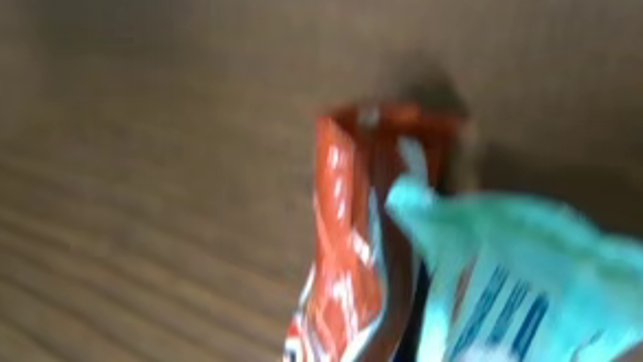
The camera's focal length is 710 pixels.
Query: Check: pixel (587, 38) nearer than 11 cm to camera? Answer yes or no.
Result: No.
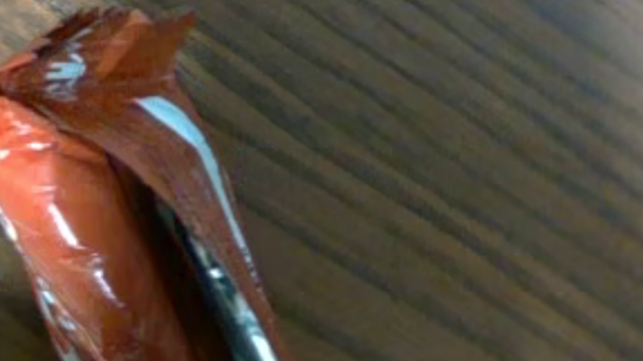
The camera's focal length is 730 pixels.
Query: Check: pixel (104, 97) nearer than 4 cm to camera? Answer yes or no.
Result: No.
